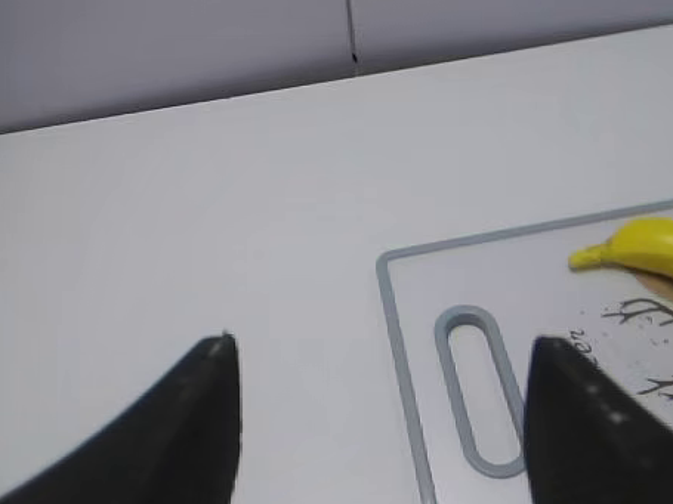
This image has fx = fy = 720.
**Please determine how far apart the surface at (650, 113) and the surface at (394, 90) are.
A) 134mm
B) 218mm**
B) 218mm

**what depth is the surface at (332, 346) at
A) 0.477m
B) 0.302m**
A) 0.477m

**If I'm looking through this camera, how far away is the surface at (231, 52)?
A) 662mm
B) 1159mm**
A) 662mm

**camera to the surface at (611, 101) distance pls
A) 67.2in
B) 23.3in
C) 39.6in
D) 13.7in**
B) 23.3in

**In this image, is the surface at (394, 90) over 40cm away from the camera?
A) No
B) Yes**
B) Yes

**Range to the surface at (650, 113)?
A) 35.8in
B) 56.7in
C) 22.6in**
C) 22.6in

